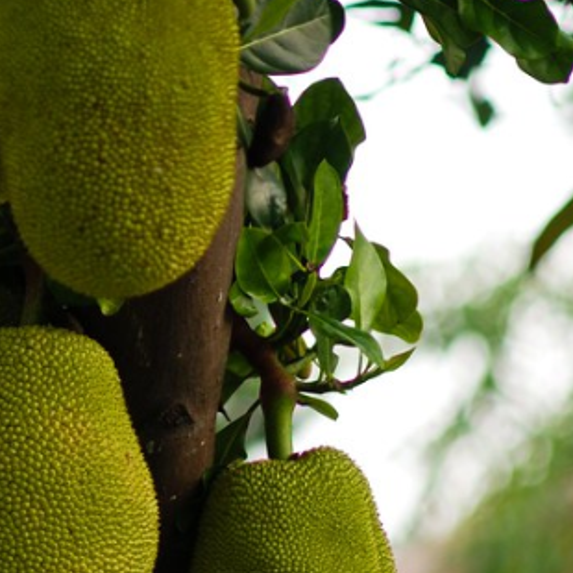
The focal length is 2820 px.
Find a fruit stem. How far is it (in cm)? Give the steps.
Pixel: (270, 387)
Endpoints: (235, 313), (292, 455)
Size in pixels = √((292 - 235)² + (455 - 313)²) = 153 px
Real size ≈ 13.6 cm
Distance from the camera = focal length × real size / size in pixels = 2820 × 13.6 / 153 = 250.7 cm
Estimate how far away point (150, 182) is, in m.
2.05
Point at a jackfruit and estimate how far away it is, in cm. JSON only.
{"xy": [111, 73], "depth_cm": 204.7}
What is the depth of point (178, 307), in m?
2.35
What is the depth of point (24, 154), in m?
2.07
